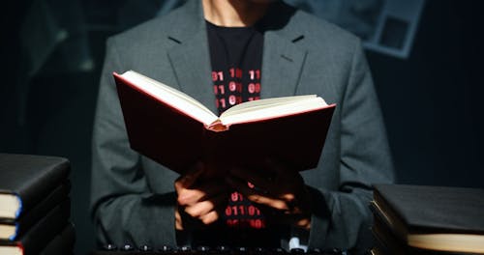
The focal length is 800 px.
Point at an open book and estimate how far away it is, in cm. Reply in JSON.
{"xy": [226, 132], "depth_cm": 97.4}
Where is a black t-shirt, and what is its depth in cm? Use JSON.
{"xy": [231, 93], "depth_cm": 133.6}
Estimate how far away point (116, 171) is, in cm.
132.9
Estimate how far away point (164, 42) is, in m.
1.362
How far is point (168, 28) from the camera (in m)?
1.373
